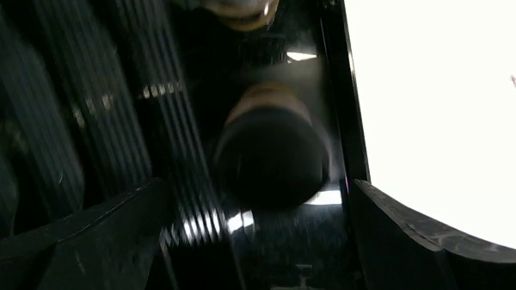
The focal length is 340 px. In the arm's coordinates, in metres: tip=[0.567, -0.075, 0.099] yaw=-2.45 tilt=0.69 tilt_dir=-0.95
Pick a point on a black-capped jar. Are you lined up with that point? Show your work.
Black-capped jar: at (272, 153)
Going straight down, the gripper lands at: (256, 186)
Gap right in the picture: about 0.005 m
Gap up in the picture: about 0.023 m
Picture right, in the arm's axes = (cos(yaw), sin(yaw)) = (cos(-2.45), sin(-2.45)) = (-0.770, -0.638)
Picture up, in the arm's axes = (-sin(yaw), cos(yaw)) = (0.638, -0.770)
Move = gap right * picture right + gap up * picture up = 0.005 * (-0.770, -0.638) + 0.023 * (0.638, -0.770) = (0.011, -0.021) m
Goal = tip + move = (0.567, -0.075) + (0.011, -0.021) = (0.578, -0.096) m
Length of the move = sqrt(0.011^2 + (-0.021)^2) = 0.024 m
Lined up (within 0.02 m)? 0.024 >= 0.02, so no
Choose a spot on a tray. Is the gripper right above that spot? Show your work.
Tray: at (128, 68)
Going straight down, the gripper lands at: (256, 186)
Gap right in the picture: about -0.073 m
Gap up in the picture: about 0.053 m
Picture right, in the arm's axes = (cos(yaw), sin(yaw)) = (cos(-2.45), sin(-2.45)) = (-0.770, -0.638)
Picture up, in the arm's axes = (-sin(yaw), cos(yaw)) = (0.638, -0.770)
Move = gap right * picture right + gap up * picture up = -0.073 * (-0.770, -0.638) + 0.053 * (0.638, -0.770) = (0.090, 0.006) m
Goal = tip + move = (0.567, -0.075) + (0.090, 0.006) = (0.657, -0.069) m
Length of the move = sqrt(0.090^2 + 0.006^2) = 0.090 m
Lined up (within 0.02 m)? 0.090 >= 0.02, so no
